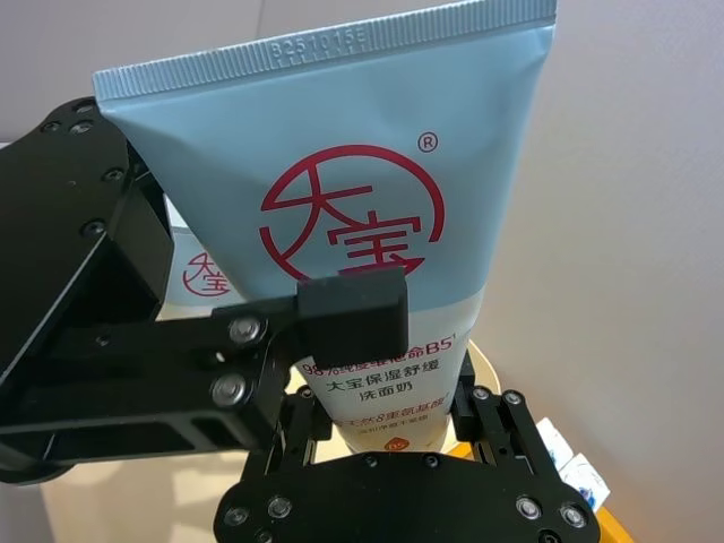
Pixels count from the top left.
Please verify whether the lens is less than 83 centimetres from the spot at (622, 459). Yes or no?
Yes

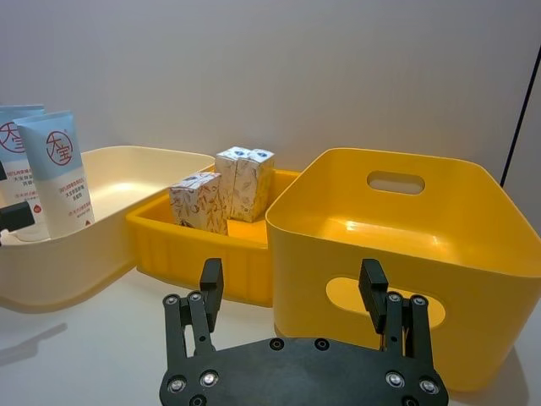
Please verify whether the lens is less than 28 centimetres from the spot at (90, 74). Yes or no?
No

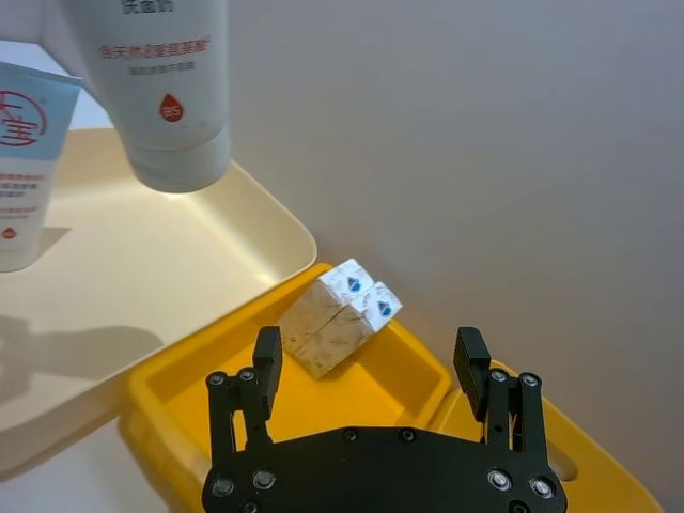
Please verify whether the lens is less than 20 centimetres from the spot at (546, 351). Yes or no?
No

